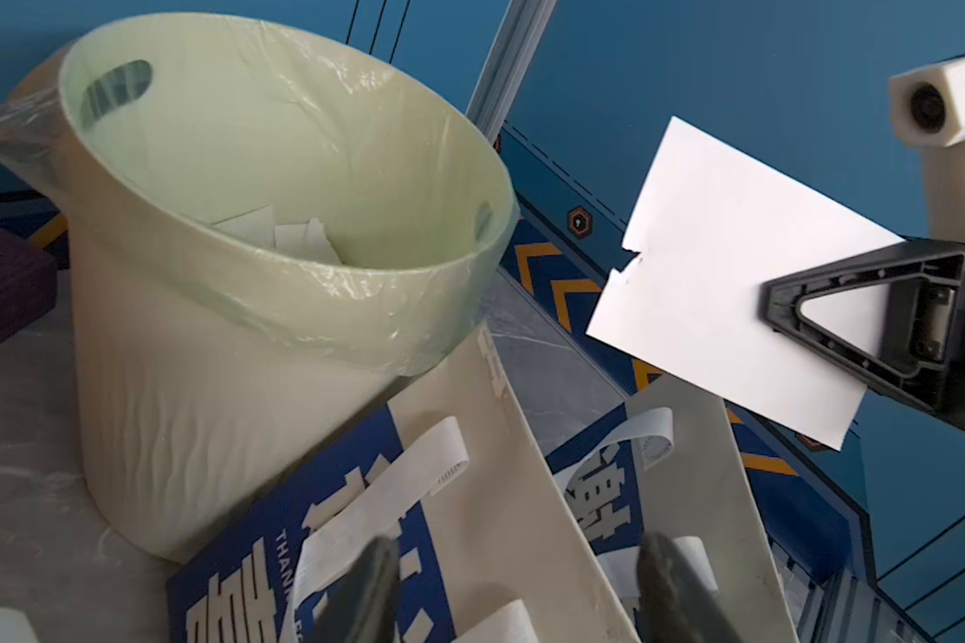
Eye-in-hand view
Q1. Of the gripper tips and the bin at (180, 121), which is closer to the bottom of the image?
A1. the gripper tips

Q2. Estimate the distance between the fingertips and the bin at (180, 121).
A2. approx 43.6 centimeters

